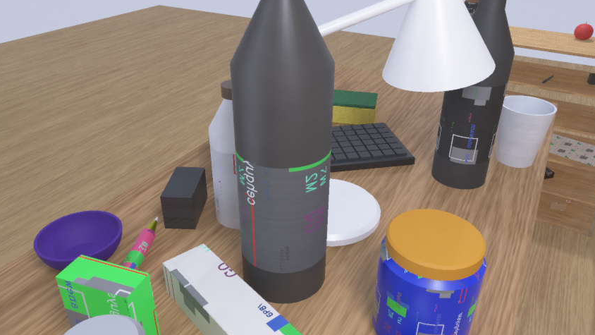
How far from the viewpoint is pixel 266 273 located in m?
0.46

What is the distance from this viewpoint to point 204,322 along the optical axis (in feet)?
1.42

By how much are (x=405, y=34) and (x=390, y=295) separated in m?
0.27

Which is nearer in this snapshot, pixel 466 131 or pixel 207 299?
pixel 207 299

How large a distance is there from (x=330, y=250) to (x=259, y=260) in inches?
4.69

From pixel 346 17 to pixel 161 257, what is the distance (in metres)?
0.33

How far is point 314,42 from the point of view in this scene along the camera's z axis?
1.231 feet

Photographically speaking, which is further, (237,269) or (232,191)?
(232,191)

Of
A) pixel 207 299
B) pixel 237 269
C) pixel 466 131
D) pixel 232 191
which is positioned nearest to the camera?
pixel 207 299

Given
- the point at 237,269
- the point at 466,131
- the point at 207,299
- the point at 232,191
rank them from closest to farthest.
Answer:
the point at 207,299 < the point at 237,269 < the point at 232,191 < the point at 466,131

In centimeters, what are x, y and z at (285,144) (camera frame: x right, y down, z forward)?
(-0.9, -1.9, 39.2)

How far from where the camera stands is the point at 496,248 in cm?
55.7

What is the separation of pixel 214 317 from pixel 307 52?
0.766 feet

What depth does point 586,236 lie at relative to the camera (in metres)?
2.07

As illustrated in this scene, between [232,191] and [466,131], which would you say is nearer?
[232,191]

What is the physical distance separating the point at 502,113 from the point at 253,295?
0.48 metres

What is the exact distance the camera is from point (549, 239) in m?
2.05

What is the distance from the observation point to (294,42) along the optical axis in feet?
1.20

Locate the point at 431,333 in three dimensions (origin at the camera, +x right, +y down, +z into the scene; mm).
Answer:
(110, 137, 396)

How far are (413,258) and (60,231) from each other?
0.40 meters

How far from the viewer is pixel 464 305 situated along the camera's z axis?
386mm

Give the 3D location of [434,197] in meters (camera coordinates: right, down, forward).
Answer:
(0.186, 0.040, 0.651)

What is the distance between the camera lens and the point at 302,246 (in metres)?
0.45
